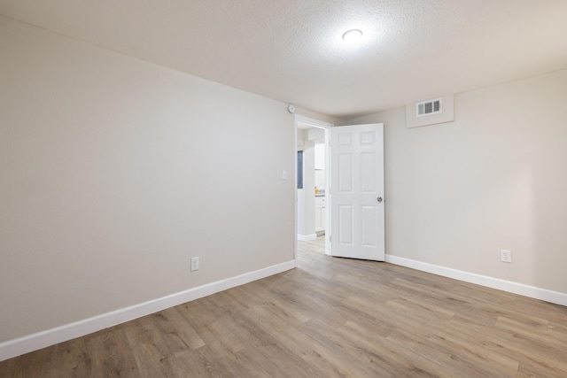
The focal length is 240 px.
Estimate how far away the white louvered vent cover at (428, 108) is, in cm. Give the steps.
Edges: (415, 110), (441, 105)
Real span ≈ 35.0 cm
Span in the image = sqrt((441 - 415)^2 + (110 - 105)^2) = 26 px
Distance from the camera = focal length * real span / span in the image = 240 * 35.0 / 26 = 323.1 cm
